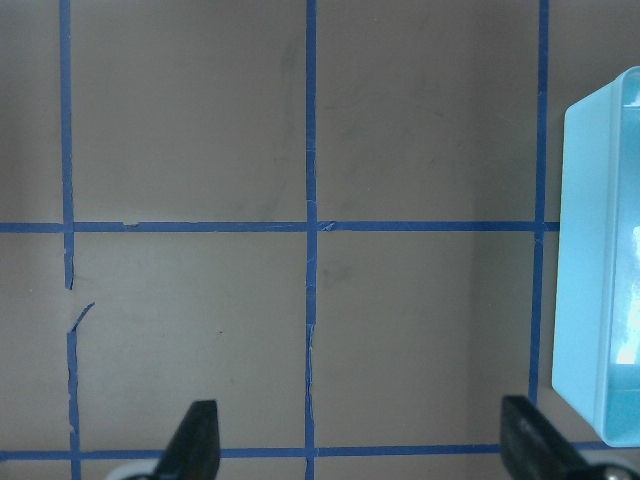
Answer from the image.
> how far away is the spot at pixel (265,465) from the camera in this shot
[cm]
It's roughly 49.1 cm from the lens.
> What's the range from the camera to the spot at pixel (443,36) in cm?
Estimated at 46.4 cm.
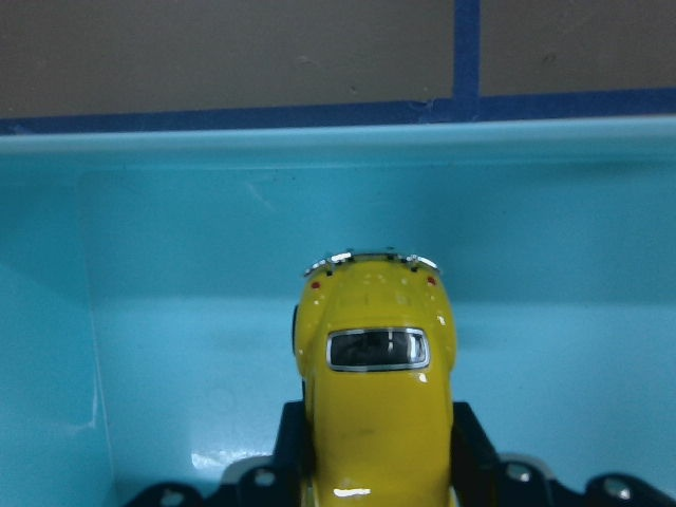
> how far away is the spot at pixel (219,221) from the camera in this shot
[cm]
It's roughly 21.4 cm from the lens.
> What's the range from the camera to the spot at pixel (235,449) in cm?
Estimated at 24.0 cm.
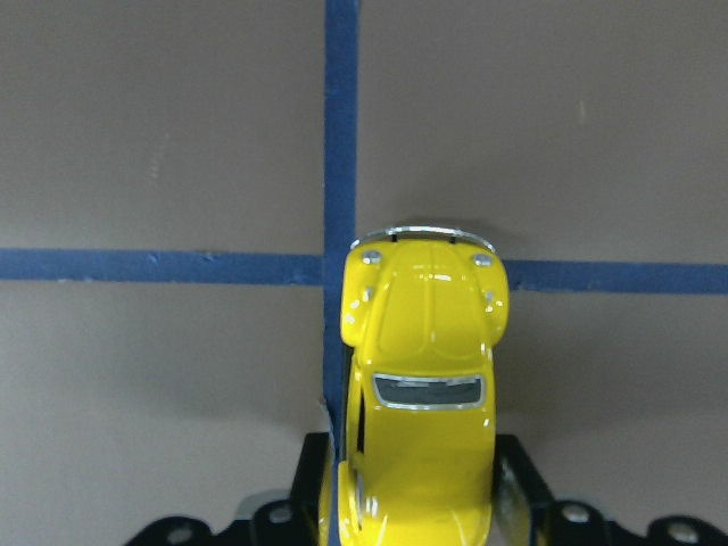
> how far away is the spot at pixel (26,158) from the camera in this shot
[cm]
It's roughly 16.0 cm from the lens.
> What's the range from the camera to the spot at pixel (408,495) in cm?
Estimated at 13.4 cm.
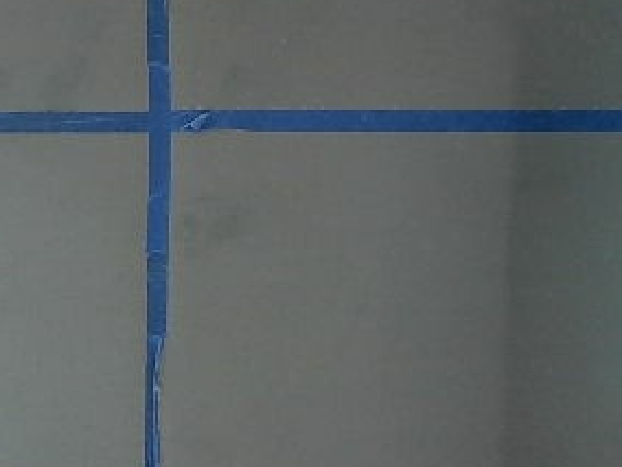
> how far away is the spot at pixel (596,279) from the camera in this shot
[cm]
It's roughly 50.8 cm from the lens.
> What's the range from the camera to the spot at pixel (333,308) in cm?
Estimated at 49.1 cm.
